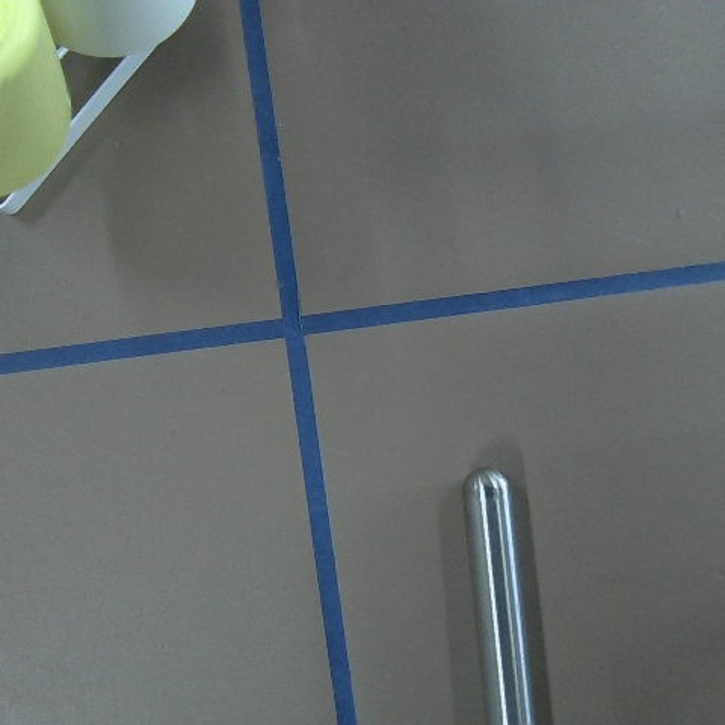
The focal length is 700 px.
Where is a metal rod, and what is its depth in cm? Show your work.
Location: (500, 610)
Edges: (476, 600), (521, 595)
Apparent size = √((521 − 476)² + (600 − 595)²) = 45 px
Actual size ≈ 2.3 cm
Distance from the camera = focal length × actual size ÷ apparent size = 700 × 2.3 ÷ 45 = 35.8 cm
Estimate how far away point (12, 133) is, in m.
0.233
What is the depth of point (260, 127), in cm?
34.8
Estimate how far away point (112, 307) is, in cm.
34.6
